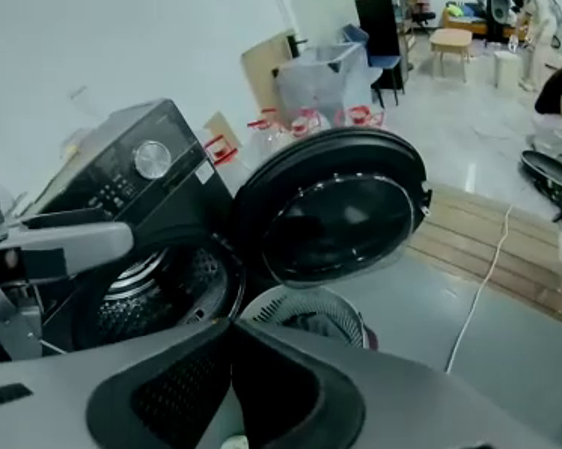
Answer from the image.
estimated depth of pixel (58, 243) (cm) ... 10.2
camera depth of pixel (82, 83) (cm) ... 65.4
camera depth of pixel (287, 207) (cm) ... 41.6
